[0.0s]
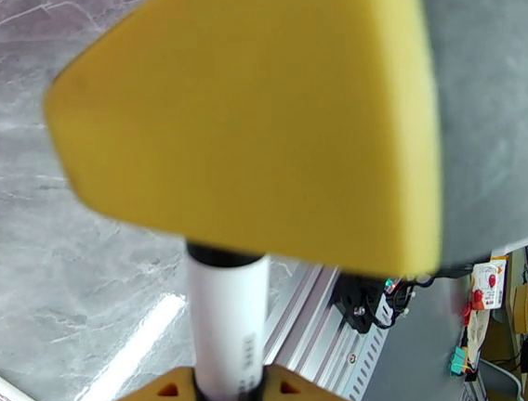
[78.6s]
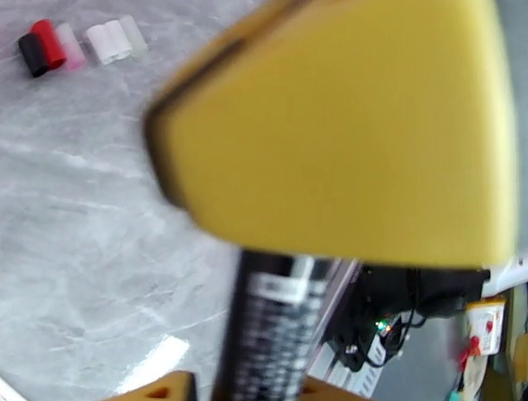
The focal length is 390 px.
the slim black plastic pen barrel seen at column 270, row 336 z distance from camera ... 5.4 centimeters
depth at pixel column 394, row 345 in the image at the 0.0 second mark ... 44.2 centimeters
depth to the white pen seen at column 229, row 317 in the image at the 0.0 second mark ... 6.5 centimeters
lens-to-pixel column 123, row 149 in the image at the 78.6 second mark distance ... 26.9 centimeters
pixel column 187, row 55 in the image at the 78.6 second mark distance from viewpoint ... 34.2 centimeters
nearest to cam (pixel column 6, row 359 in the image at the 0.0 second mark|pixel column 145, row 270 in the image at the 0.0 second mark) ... pixel column 6, row 359 in the image at the 0.0 second mark
